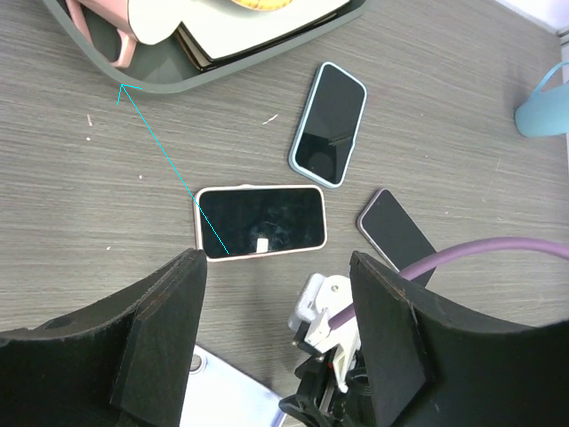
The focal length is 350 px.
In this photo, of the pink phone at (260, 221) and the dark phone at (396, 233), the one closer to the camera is the pink phone.
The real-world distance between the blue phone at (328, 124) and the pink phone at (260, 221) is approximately 15.1 centimeters.
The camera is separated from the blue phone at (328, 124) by 42.6 centimeters.
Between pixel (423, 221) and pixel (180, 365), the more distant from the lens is pixel (423, 221).
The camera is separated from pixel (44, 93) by 30.4 centimeters.
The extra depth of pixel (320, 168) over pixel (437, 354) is 34.7 centimeters.
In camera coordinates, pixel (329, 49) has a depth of 45.1 centimeters.
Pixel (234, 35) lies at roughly 34.7 centimeters from the camera.
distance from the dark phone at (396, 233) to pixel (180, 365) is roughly 40.5 centimeters
